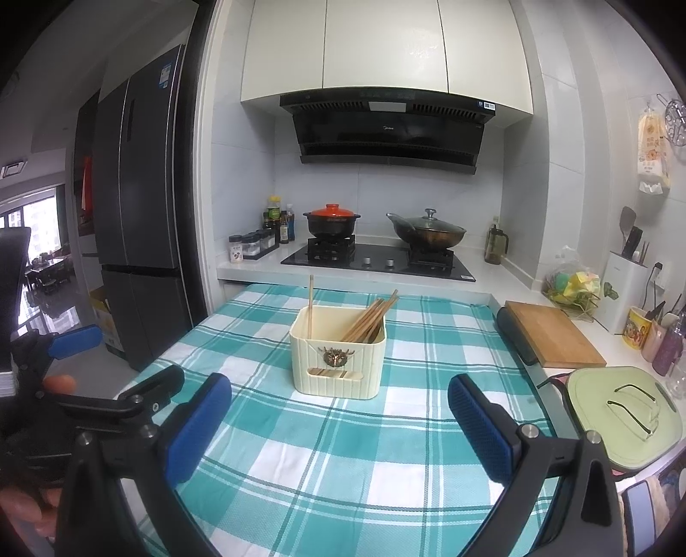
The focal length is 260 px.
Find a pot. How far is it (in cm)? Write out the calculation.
Pixel: (332, 221)
Edge pixels: (308, 221), (355, 221)
Size in pixels = 355 - 308 = 47 px
True size ~ 19.6 cm
Distance from the camera = focal length * true size / size in pixels = 260 * 19.6 / 47 = 108.4 cm
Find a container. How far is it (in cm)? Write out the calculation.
Pixel: (329, 366)
Edge pixels: (291, 349), (384, 354)
Size in pixels = sqrt((384 - 291)**2 + (354 - 349)**2) = 93 px
True size ~ 15.1 cm
Distance from the camera = focal length * true size / size in pixels = 260 * 15.1 / 93 = 42.2 cm
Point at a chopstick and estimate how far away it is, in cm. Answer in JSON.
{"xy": [311, 321], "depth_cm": 50.4}
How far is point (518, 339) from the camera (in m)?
0.528
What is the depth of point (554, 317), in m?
0.554
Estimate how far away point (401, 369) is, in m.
0.521
